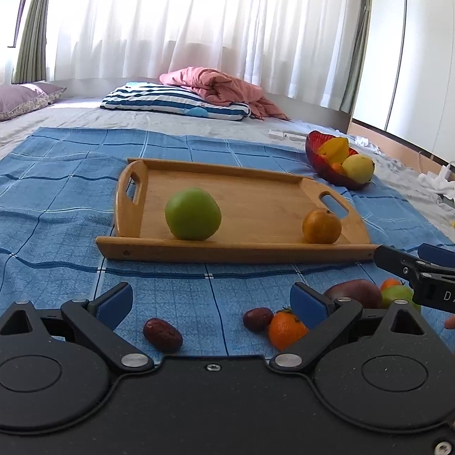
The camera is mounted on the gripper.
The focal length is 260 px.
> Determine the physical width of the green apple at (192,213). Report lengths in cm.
5.8 centimetres
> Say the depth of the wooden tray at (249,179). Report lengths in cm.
49.5 centimetres
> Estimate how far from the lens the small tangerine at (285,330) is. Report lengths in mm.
188 millimetres
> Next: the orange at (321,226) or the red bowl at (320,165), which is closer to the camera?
The orange
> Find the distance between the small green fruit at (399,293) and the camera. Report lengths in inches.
8.1 inches
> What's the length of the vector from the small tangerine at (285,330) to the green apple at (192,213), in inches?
5.7 inches
